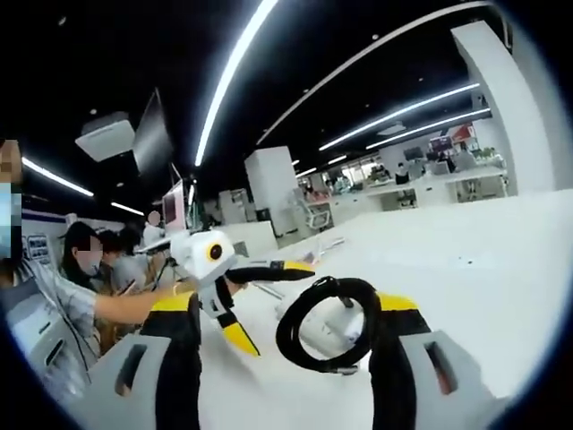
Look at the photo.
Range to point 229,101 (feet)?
9.0
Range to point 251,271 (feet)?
0.9
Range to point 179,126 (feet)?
9.4
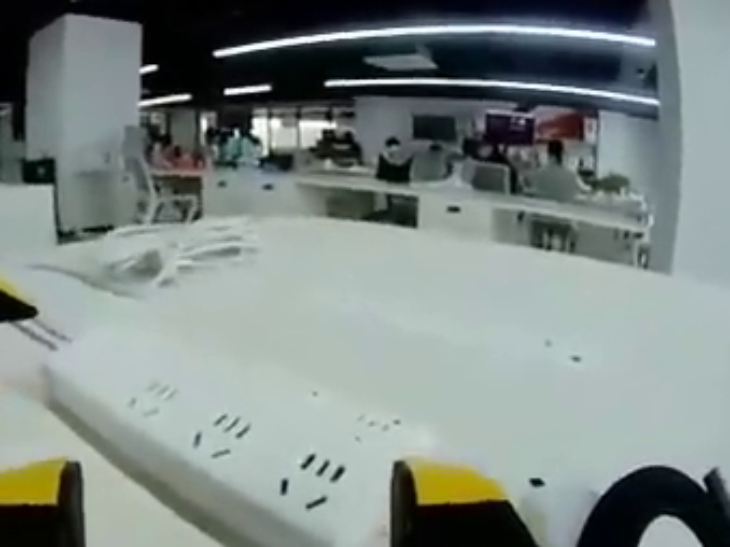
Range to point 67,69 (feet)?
11.8
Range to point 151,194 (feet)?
9.8
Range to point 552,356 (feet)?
1.2
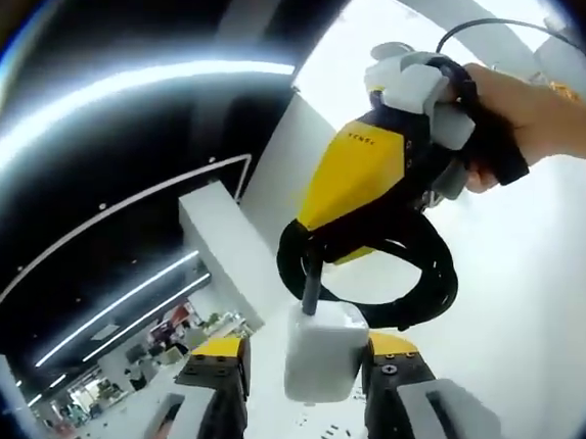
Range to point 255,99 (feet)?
7.8
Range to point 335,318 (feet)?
0.3
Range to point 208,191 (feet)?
9.9
